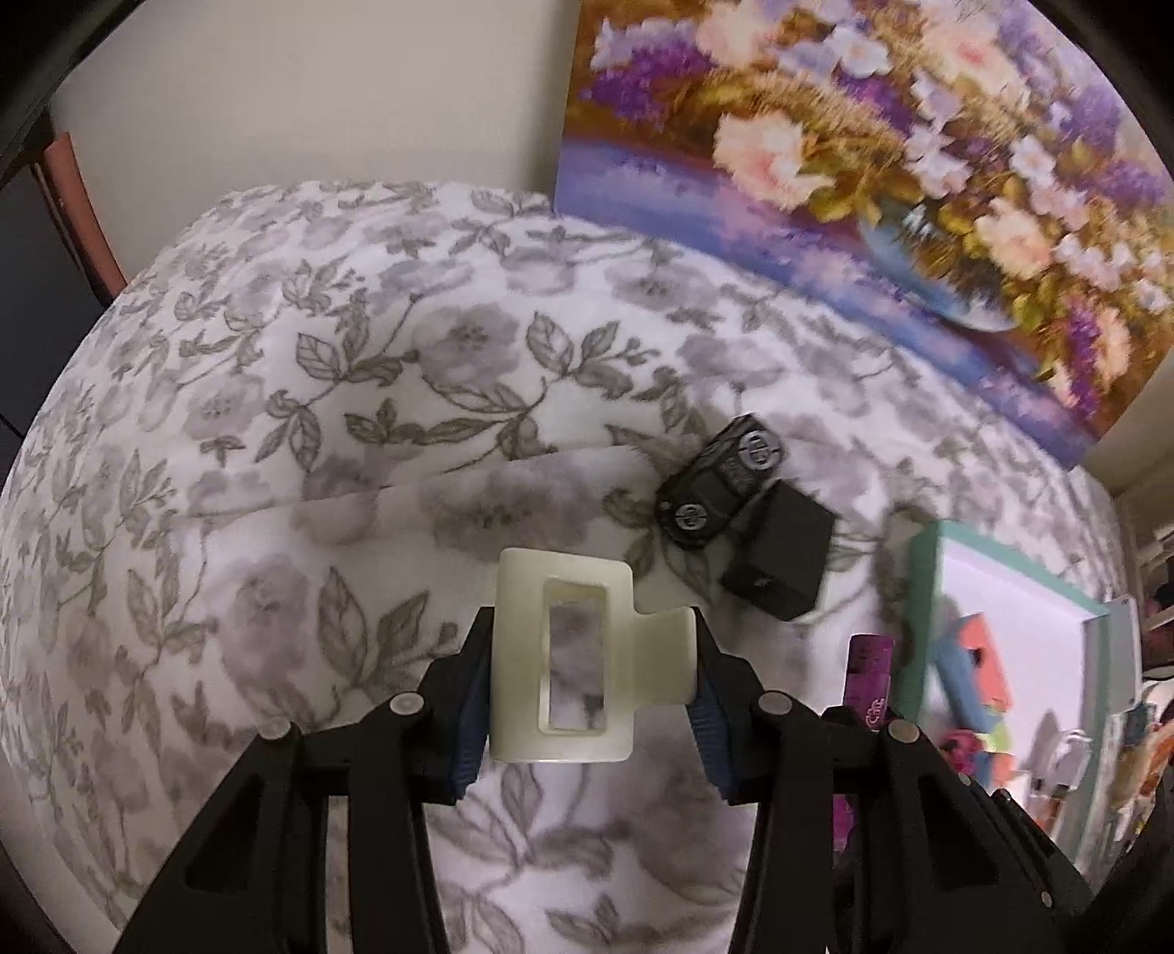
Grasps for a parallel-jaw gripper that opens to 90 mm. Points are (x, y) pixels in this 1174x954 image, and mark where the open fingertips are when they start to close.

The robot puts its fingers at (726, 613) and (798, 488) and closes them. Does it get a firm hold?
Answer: Yes

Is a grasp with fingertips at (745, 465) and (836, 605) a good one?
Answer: No

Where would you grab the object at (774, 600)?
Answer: [[749, 637], [799, 483]]

